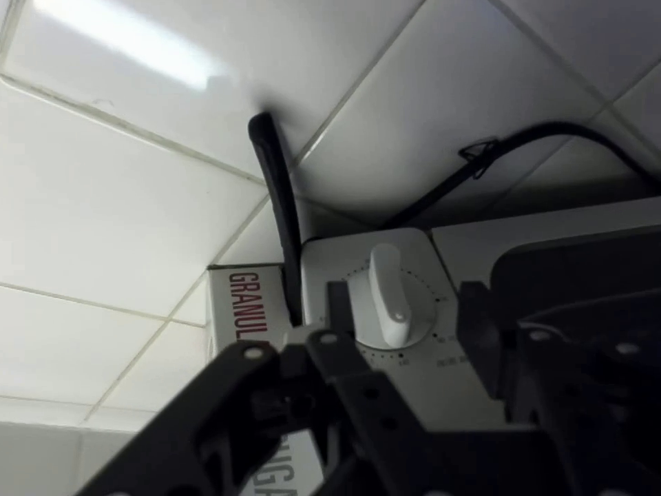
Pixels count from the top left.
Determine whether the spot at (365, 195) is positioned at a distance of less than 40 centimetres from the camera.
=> Yep
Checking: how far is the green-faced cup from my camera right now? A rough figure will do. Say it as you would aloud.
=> Green-faced cup not visible
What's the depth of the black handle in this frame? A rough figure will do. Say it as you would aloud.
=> Twenty-one centimetres
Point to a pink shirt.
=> No pink shirt visible
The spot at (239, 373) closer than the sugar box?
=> Yep
